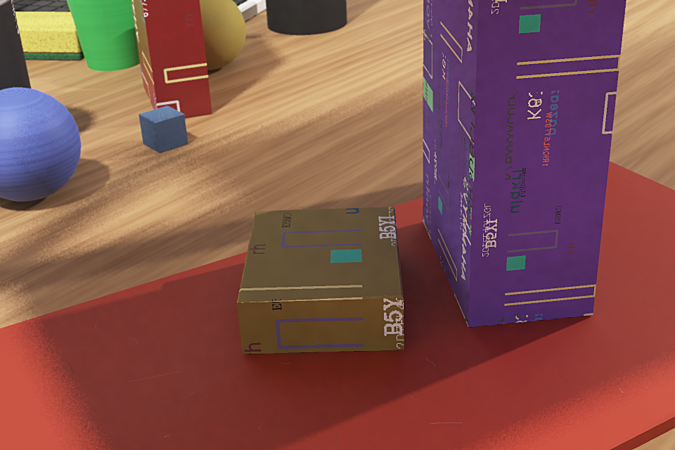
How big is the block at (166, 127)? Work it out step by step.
True span ~ 3.0 cm
Edges: (141, 132), (185, 125)
Span in the image = sqrt((185 - 141)**2 + (132 - 125)**2) = 45 px
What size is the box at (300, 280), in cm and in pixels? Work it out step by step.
True span ~ 6.8 cm
Edges: (241, 282), (401, 278)
Span in the image = sqrt((401 - 241)**2 + (282 - 278)**2) = 160 px
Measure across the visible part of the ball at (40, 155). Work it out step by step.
True span ~ 6.2 cm
Edges: (40, 91), (40, 198)
Span in the image = 198 - 91 = 107 px
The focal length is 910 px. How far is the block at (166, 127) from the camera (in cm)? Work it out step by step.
Depth = focal length * true span / span in the image = 910 * 3.0 / 45 = 60.7 cm
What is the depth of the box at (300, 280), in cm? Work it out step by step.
Depth = focal length * true span / span in the image = 910 * 6.8 / 160 = 38.7 cm
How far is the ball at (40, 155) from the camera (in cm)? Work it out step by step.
Depth = focal length * true span / span in the image = 910 * 6.2 / 107 = 52.7 cm
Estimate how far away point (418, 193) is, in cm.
53.6
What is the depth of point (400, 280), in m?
0.386
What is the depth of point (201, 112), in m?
0.661
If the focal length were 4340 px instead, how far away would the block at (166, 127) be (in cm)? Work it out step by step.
Depth = focal length * true span / span in the image = 4340 * 3.0 / 45 = 289.3 cm
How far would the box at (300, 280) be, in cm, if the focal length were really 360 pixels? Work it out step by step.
Depth = focal length * true span / span in the image = 360 * 6.8 / 160 = 15.3 cm
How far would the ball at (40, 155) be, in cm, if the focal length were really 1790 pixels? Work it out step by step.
Depth = focal length * true span / span in the image = 1790 * 6.2 / 107 = 103.7 cm
